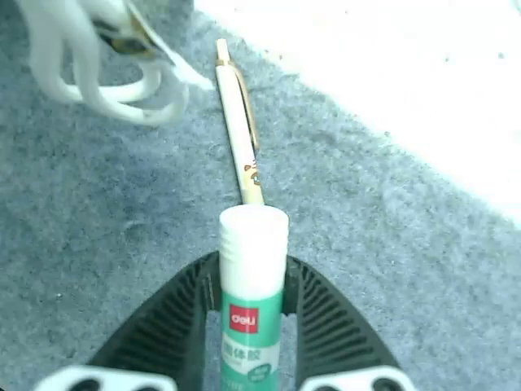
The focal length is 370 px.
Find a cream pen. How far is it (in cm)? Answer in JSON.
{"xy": [240, 131], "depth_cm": 18.9}
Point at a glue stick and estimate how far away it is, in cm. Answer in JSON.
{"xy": [253, 230], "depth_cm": 11.1}
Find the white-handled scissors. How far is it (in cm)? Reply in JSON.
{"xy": [115, 68], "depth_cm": 19.9}
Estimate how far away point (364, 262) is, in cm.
19.6
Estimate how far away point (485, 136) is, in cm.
19.6
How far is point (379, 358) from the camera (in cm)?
8.2
